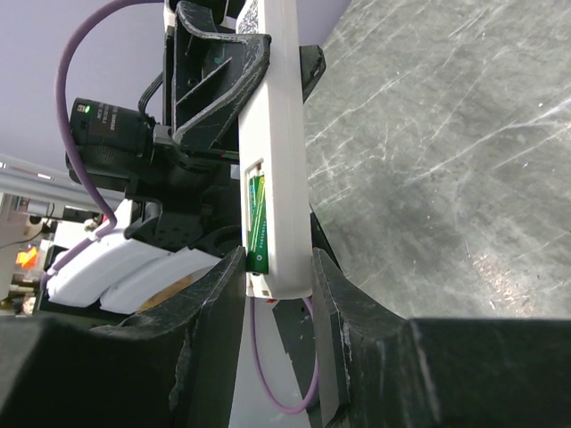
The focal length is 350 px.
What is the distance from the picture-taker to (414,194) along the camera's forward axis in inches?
13.85

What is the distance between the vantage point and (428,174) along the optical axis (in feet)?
1.128

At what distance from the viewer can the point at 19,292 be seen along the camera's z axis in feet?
7.180

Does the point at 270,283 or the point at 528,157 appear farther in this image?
the point at 528,157

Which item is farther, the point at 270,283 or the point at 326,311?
the point at 270,283

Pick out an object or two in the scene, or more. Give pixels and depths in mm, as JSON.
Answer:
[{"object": "green battery", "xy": [256, 223], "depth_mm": 152}, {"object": "remote", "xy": [278, 160], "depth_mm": 144}]

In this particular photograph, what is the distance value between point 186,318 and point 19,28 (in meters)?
0.593

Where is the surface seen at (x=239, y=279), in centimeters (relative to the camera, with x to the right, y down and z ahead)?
(-1.6, 2.0, 10.5)

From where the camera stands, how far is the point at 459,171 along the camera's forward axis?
0.319 meters

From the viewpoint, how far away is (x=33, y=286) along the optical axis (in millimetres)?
2229

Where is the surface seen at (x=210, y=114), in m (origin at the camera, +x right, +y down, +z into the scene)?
(-0.041, -0.048, 0.174)

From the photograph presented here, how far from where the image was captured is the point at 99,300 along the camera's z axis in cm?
44.6

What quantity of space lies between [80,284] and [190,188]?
209 mm

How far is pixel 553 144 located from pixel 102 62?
22.40 inches

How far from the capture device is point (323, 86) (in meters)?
0.525

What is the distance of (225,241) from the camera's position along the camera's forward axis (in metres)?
0.373

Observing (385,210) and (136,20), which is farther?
(136,20)

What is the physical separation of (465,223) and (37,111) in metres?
0.635
